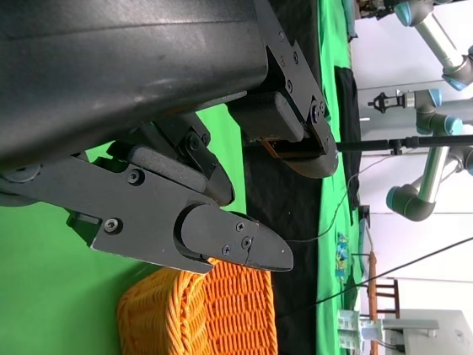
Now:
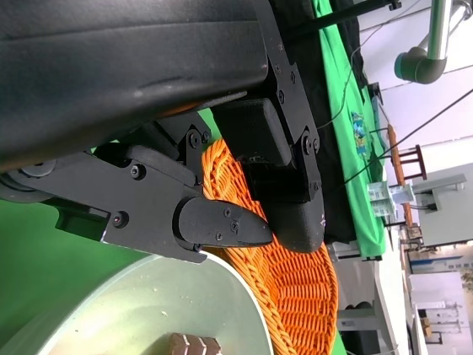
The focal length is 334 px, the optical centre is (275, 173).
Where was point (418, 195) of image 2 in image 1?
[388, 331]
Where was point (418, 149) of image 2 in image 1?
[396, 284]
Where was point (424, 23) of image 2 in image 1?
[420, 165]
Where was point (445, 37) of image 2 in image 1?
[437, 183]
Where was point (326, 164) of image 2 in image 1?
[302, 278]
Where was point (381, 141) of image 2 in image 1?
[361, 264]
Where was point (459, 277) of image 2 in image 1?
out of view
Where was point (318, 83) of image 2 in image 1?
[312, 199]
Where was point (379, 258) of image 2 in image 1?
out of view
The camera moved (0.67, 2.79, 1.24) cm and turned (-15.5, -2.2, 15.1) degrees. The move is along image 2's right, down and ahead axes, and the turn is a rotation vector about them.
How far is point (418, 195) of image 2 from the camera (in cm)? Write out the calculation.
In image 1: (388, 331)
Lens distortion: small
With the camera's turn undone = (388, 331) rotated by (15.5, 2.2, -15.1) degrees = (418, 200)
Disparity in y = 200 - 195 = 5 px, too small to triangulate
Estimated depth ≈ 143.6 cm
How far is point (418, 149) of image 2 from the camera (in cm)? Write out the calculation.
In image 1: (396, 284)
Lens distortion: small
With the camera's turn undone = (396, 284) rotated by (15.5, 2.2, -15.1) degrees = (418, 156)
Disparity in y = 156 - 149 = 7 px, too small to triangulate
Estimated depth ≈ 112.6 cm
